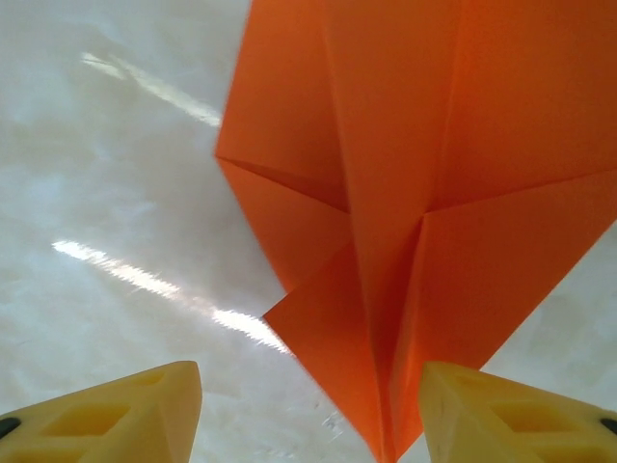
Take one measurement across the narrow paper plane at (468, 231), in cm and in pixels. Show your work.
Actual span ≈ 9.3 cm
Opposite edges: (254, 231), (604, 231)
Apparent span = 604 - 254 = 350 px
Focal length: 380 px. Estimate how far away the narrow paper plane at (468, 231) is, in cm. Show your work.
Distance = focal length × actual span / apparent span = 380 × 9.3 / 350 = 10.1 cm
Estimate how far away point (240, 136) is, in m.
0.120
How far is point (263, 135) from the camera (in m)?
0.120
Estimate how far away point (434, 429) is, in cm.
8.4
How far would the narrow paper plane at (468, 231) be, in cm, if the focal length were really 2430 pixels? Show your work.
Distance = focal length × actual span / apparent span = 2430 × 9.3 / 350 = 64.6 cm
